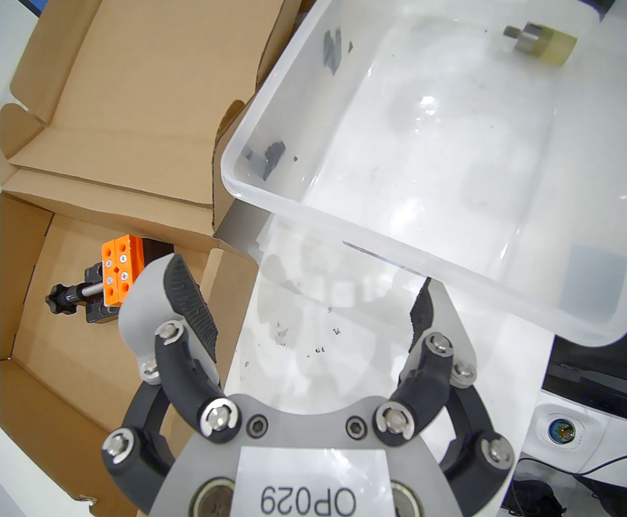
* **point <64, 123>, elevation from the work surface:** 41 millimeters.
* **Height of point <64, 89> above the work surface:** 46 millimeters.
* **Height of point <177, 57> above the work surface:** 48 millimeters.
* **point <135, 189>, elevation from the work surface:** 63 millimeters.
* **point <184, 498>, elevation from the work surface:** 152 millimeters.
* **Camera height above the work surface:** 201 millimeters.
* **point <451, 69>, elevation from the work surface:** 0 millimeters.
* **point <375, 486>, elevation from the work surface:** 143 millimeters.
